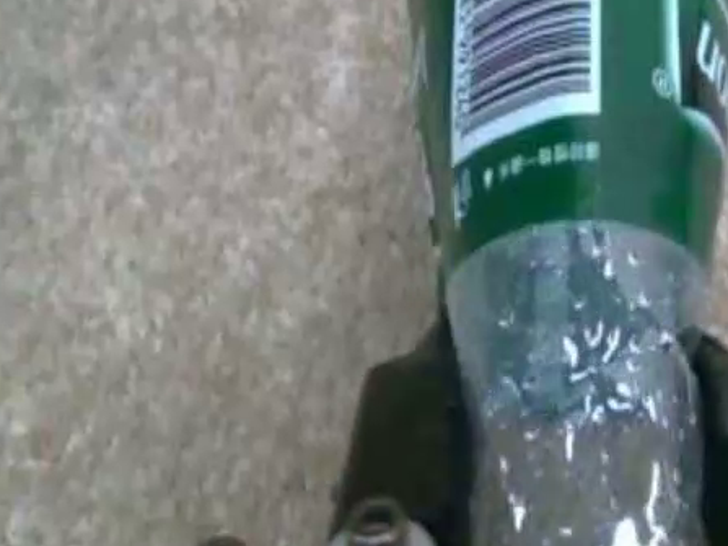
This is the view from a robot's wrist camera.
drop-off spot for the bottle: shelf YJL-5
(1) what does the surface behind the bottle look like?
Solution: speckled, mottled beige
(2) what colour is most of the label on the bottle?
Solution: green
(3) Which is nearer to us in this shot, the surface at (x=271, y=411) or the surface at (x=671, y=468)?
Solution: the surface at (x=671, y=468)
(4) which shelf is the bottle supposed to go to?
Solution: the bottle should go to shelf YJL-5.
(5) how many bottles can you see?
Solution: just one
